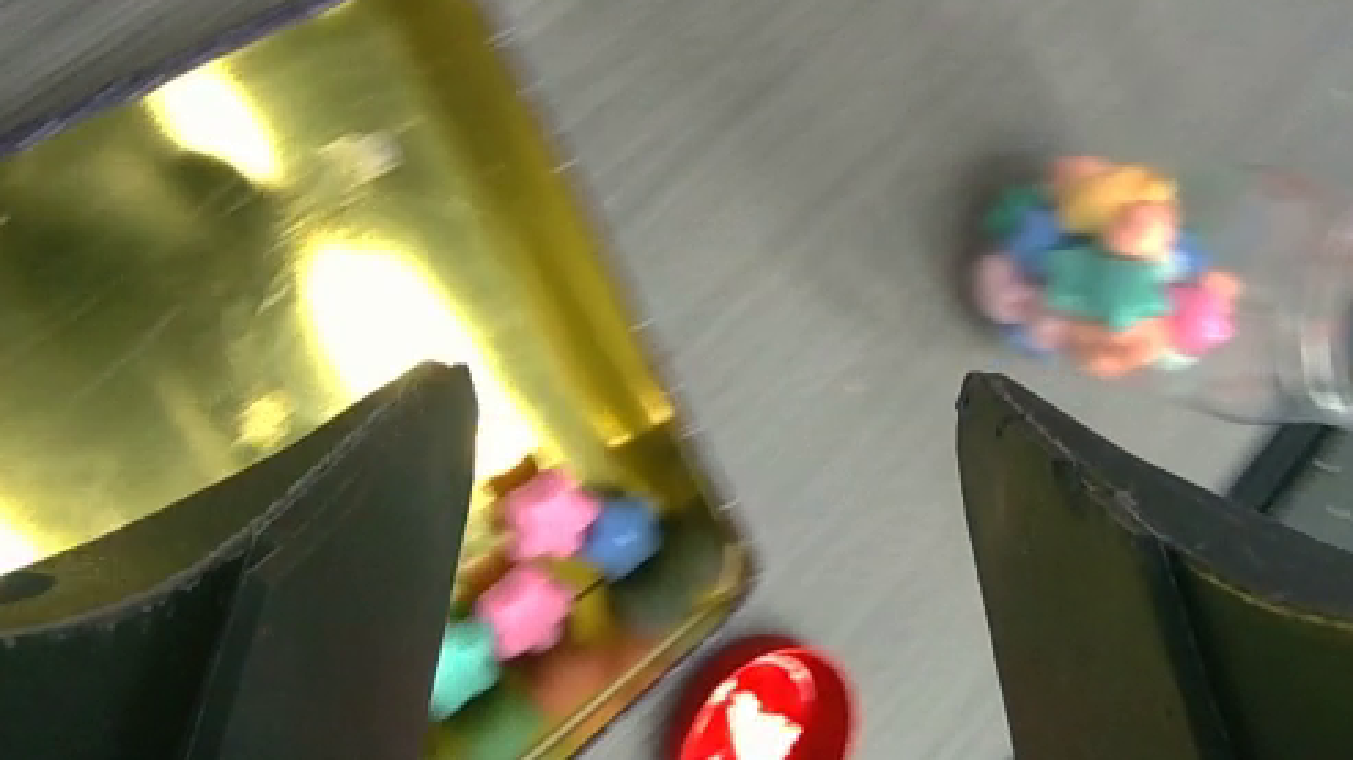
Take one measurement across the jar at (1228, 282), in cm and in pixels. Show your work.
Physical size ≈ 6.8 cm
Edge pixels: (1204, 406), (1251, 172)
Apparent size = sqrt((1251 - 1204)^2 + (406 - 172)^2) = 239 px
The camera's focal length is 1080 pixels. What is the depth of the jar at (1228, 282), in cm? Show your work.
Depth = focal length * physical size / apparent size = 1080 * 6.8 / 239 = 30.7 cm
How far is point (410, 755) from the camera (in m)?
0.119
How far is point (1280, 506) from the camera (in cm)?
48.7
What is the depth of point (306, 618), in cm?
9.0
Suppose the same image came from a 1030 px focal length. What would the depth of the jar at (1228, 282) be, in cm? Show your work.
Depth = focal length * physical size / apparent size = 1030 * 6.8 / 239 = 29.3 cm
